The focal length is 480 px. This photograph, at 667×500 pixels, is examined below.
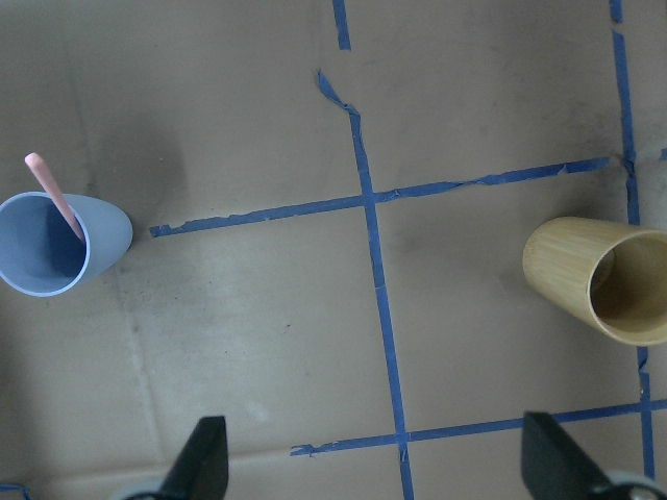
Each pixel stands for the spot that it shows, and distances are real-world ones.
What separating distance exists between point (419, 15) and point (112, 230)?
1.067ft

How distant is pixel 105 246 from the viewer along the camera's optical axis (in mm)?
387

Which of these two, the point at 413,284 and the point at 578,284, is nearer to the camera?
the point at 578,284

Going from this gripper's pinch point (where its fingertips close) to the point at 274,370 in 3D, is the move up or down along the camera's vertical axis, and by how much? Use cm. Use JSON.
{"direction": "down", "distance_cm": 6.2}

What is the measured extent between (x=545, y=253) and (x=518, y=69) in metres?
0.167

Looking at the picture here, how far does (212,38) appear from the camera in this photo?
1.425 feet

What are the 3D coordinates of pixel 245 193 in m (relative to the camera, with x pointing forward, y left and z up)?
(0.453, 0.088, 0.050)

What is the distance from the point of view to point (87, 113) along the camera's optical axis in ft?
1.467

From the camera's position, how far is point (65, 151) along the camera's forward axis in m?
0.453

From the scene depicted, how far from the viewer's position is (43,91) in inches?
17.55

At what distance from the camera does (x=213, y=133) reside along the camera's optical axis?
0.446 meters

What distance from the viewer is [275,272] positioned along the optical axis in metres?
0.462

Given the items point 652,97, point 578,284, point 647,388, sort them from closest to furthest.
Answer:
point 578,284
point 652,97
point 647,388

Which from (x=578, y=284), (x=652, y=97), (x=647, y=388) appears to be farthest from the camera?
(x=647, y=388)

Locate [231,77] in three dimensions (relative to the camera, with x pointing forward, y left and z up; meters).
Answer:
(0.439, 0.098, 0.154)

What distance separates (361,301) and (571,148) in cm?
23.9

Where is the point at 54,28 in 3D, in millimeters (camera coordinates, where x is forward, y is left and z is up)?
(438, 260, 200)

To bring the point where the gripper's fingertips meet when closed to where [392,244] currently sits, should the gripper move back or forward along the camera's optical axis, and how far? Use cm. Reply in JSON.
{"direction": "forward", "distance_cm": 29.5}

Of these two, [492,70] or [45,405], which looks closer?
[492,70]

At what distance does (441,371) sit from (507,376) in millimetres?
64

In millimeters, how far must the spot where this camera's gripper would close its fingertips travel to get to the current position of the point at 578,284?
255

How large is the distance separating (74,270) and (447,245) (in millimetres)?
339

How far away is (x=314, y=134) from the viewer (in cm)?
44.3

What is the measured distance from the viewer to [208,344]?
0.474 meters

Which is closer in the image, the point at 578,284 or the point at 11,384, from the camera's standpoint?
the point at 578,284

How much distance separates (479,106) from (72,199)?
0.351 metres

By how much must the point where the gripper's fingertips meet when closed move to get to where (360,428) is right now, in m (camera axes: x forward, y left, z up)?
(0.322, -0.010, -0.122)
